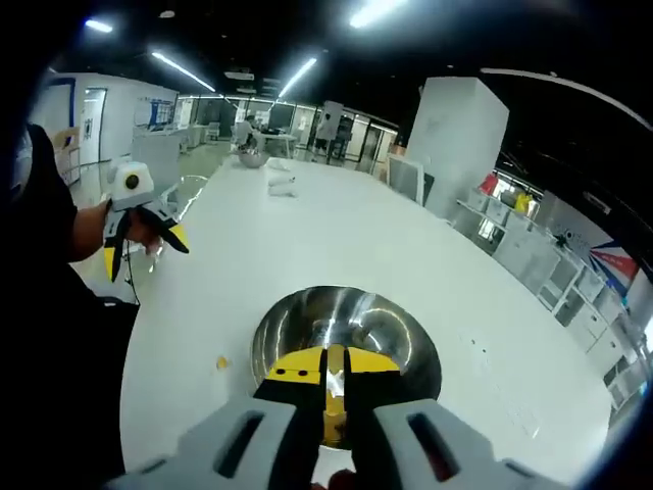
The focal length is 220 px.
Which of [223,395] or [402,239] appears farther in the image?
[402,239]

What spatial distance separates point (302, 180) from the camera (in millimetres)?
1110

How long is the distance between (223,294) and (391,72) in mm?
4548

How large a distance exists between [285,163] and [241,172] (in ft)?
1.436

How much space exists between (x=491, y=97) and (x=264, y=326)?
12.282 feet

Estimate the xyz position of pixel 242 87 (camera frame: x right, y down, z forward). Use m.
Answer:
(-3.049, -5.082, 4.983)

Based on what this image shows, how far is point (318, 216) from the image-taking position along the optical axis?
2.318ft

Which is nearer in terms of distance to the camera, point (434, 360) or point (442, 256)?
point (434, 360)

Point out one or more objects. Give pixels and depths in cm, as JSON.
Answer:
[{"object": "bowl", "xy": [307, 326], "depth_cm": 23.7}, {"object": "table", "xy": [337, 235], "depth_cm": 61.5}, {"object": "loose candy", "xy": [221, 361], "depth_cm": 21.7}]

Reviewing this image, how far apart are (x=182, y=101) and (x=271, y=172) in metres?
6.630

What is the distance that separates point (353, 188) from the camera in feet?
3.951

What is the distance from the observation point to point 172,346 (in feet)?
0.666

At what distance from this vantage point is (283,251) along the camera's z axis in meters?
0.474

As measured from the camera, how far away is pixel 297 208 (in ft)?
2.368

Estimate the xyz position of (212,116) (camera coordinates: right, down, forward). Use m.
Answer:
(-3.992, -4.133, 5.101)

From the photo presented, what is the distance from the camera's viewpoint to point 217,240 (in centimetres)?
44.4

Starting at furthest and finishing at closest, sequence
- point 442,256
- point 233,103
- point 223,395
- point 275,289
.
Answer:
point 233,103 > point 442,256 > point 275,289 > point 223,395

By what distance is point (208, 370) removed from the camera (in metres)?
0.200
